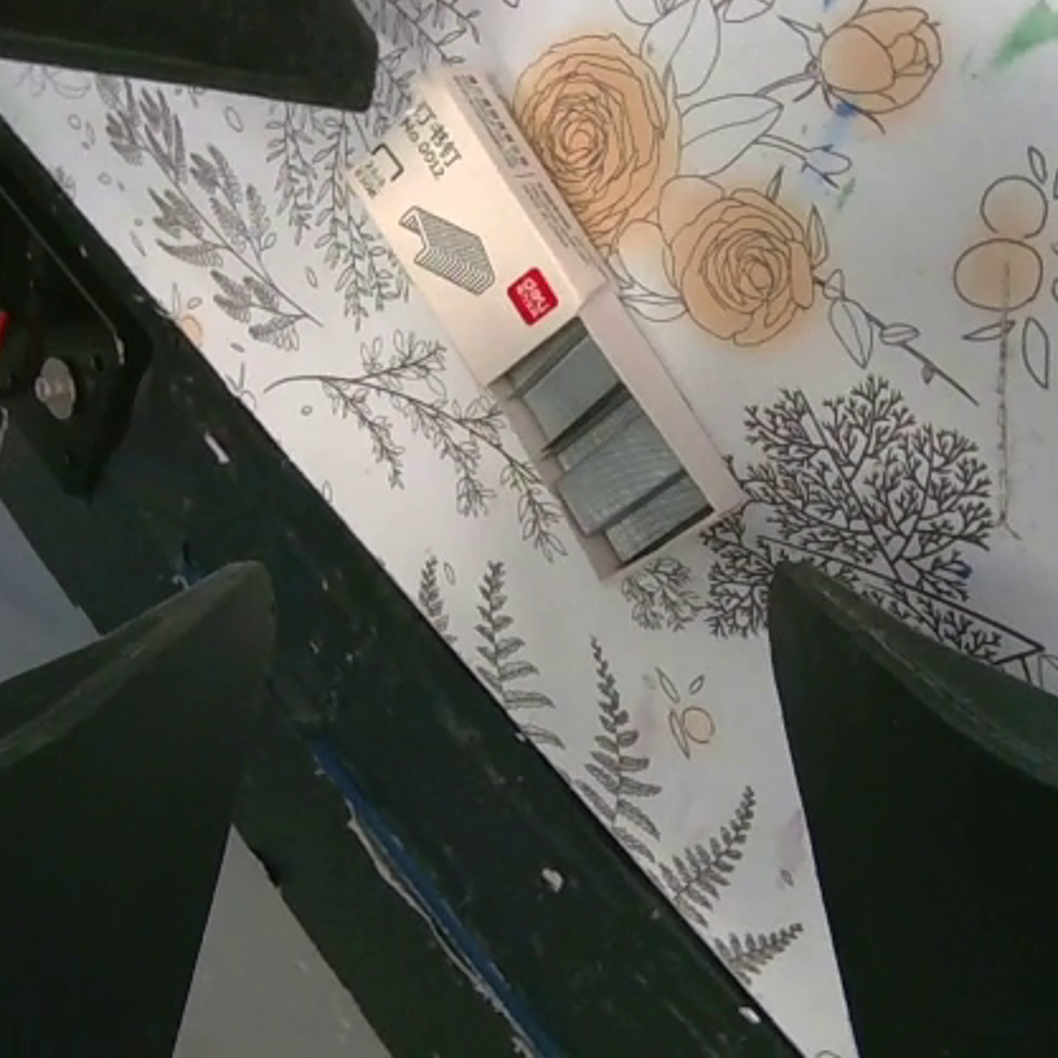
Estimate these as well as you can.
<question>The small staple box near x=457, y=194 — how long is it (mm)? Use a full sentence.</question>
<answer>The longest visible dimension of the small staple box near x=457, y=194 is 96 millimeters.</answer>
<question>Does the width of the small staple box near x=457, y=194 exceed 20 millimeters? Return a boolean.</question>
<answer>True</answer>
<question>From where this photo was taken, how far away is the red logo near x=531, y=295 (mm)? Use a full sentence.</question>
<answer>The red logo near x=531, y=295 lies at roughly 186 millimeters from the camera.</answer>
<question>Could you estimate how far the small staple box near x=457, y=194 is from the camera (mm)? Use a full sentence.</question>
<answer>Looking through the camera, the small staple box near x=457, y=194 is about 188 millimeters away.</answer>
